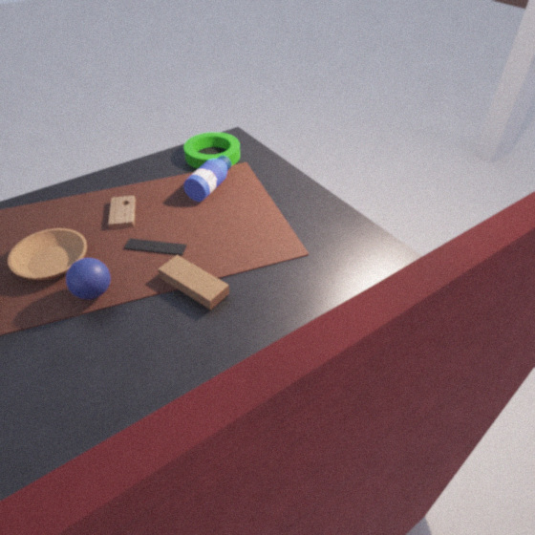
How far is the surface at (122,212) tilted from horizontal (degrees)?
0
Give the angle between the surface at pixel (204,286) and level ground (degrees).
0
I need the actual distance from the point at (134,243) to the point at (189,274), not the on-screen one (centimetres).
13.2
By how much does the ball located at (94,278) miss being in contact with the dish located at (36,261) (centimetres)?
1.9
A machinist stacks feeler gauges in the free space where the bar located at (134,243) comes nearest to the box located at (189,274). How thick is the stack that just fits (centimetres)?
1.8
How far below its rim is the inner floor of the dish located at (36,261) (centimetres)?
1.8
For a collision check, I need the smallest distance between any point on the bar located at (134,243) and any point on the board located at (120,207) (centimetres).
3.2
